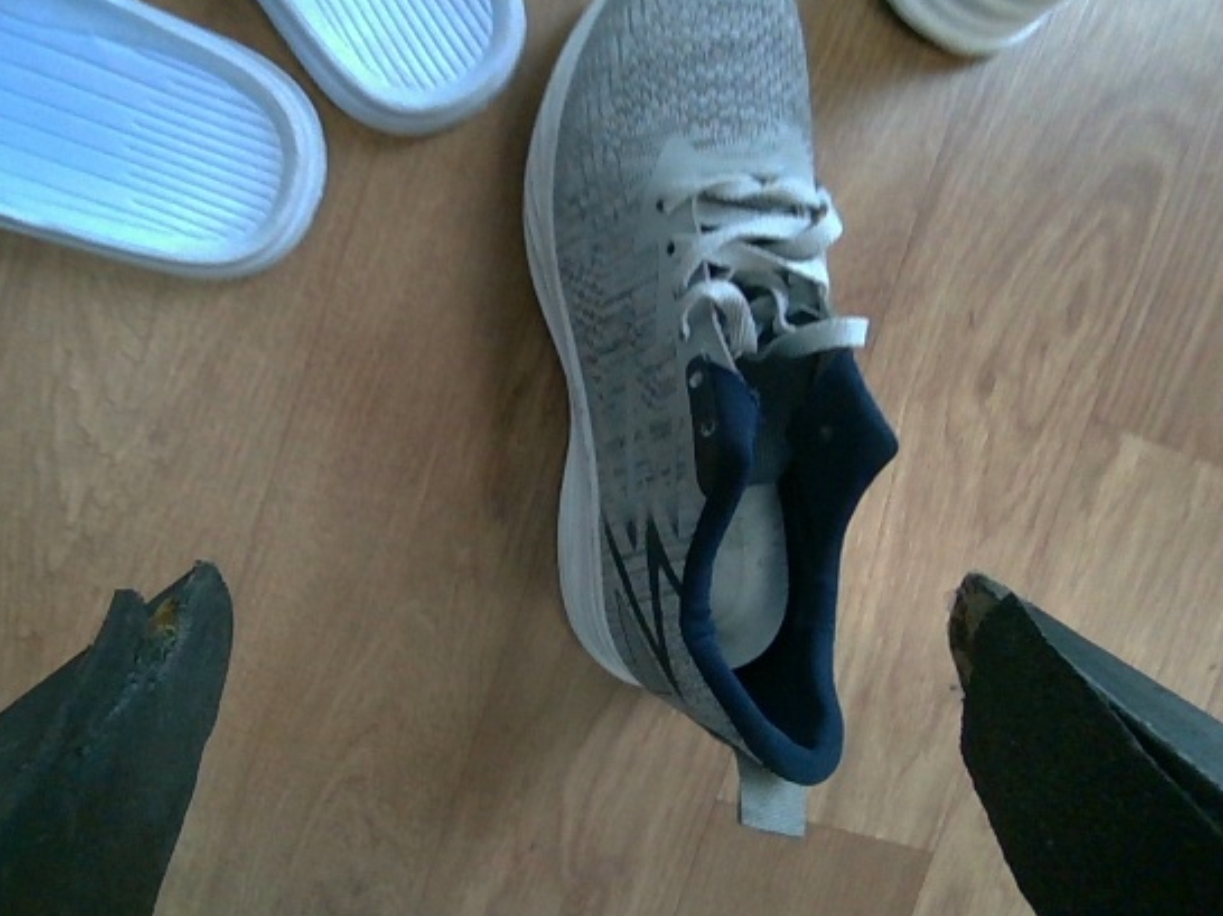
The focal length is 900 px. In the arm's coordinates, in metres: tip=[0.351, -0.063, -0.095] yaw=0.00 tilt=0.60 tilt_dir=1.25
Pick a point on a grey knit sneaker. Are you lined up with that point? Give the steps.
Grey knit sneaker: at (733, 440)
Spot straight below the gripper: (384, 489)
Offset right in the image ≈ 0.077 m
Offset up in the image ≈ 0.020 m
Image right, in the arm's axes = (cos(yaw), sin(yaw)) = (cos(0.00), sin(0.00)) = (1.000, 0.000)
Image up, in the arm's axes = (-sin(yaw), cos(yaw)) = (0.000, 1.000)
Move = offset right · image right + offset up · image up = 0.077 · (1.000, 0.000) + 0.020 · (0.000, 1.000) = (0.077, 0.020) m
Target = tip + move = (0.351, -0.063) + (0.077, 0.020) = (0.428, -0.043) m
Length of the move = √(0.077² + 0.020²) = 0.080 m
Lined up (within 0.02 m)? 0.080 ≥ 0.02, so no
